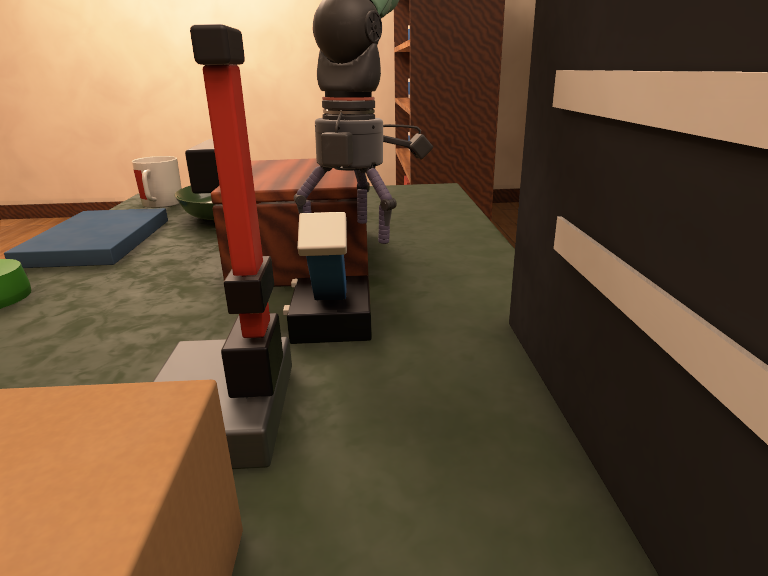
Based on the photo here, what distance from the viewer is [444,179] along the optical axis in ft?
9.768

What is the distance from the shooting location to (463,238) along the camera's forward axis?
987 mm

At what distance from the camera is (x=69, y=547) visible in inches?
8.16

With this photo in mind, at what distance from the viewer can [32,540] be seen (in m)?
0.211

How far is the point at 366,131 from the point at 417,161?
2.406m

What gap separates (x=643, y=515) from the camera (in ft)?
1.129

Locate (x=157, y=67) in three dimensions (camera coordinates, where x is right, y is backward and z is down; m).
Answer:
(-1.772, -4.011, -1.725)

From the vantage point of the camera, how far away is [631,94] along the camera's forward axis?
32.5 centimetres

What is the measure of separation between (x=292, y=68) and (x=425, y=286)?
3798 millimetres

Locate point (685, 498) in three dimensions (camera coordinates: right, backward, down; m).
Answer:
(0.175, -0.297, 0.122)

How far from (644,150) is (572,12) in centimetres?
17.3

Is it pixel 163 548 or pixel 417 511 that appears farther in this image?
pixel 417 511

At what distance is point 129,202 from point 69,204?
3.696 metres

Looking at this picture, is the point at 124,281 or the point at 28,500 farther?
the point at 124,281

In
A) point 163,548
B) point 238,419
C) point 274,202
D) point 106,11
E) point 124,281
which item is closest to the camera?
point 163,548

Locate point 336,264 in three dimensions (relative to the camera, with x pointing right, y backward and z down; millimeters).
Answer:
(-54, -581, -27)

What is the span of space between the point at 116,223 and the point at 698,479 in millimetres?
1056

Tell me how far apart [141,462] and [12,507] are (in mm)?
53

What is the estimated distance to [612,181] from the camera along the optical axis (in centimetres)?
36.8

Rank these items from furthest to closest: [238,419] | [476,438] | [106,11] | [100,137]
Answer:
[100,137] → [106,11] → [476,438] → [238,419]

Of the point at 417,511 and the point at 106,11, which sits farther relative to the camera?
the point at 106,11

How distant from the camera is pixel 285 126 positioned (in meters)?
4.230

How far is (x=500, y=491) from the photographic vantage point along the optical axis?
15.73 inches
